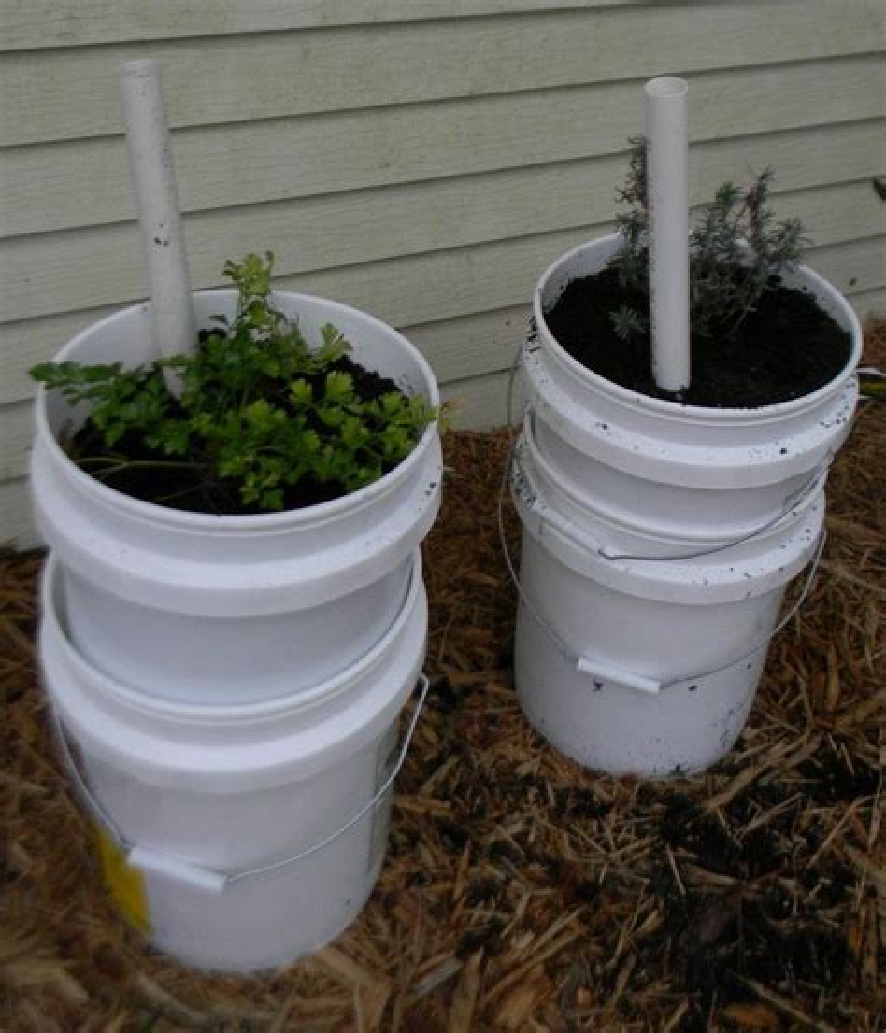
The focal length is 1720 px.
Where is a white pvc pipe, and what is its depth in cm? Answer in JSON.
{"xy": [157, 206], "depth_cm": 137.6}
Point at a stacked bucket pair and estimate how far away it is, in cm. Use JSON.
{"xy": [234, 673], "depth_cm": 134.9}
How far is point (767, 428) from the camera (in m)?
1.518
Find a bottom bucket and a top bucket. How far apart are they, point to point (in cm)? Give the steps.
Bottom bucket: pixel (238, 798), depth ≈ 142.0 cm
Top bucket: pixel (234, 563), depth ≈ 128.1 cm
Gap in the image plane ≈ 19.8 cm
Depth gap = 142.0 - 128.1 = 13.9 cm
Distance = sqrt(gap in the image plane^2 + depth gap^2) = sqrt(19.8^2 + 13.9^2) = 24.2 cm
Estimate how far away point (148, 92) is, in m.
1.327
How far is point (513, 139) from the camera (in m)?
2.047
